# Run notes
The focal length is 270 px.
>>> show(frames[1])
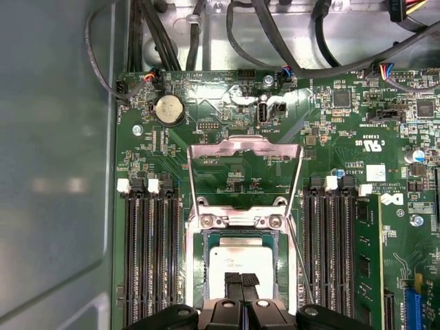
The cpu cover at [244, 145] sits 14 cm from the camera.
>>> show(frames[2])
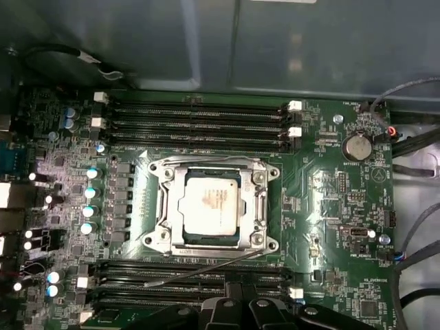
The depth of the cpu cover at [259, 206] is 20 cm.
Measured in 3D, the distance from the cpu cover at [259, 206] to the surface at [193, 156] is 6 cm.
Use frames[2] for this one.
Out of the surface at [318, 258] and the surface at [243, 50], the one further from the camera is the surface at [318, 258].
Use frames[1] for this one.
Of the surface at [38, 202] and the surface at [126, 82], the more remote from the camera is the surface at [126, 82].
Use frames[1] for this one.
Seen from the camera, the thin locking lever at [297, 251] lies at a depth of 18 cm.
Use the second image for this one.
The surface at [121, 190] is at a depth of 21 cm.
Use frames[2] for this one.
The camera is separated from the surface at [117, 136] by 21 cm.
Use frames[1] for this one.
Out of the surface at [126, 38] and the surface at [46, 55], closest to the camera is the surface at [46, 55].
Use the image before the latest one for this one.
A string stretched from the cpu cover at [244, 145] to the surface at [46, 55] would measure 10 cm.
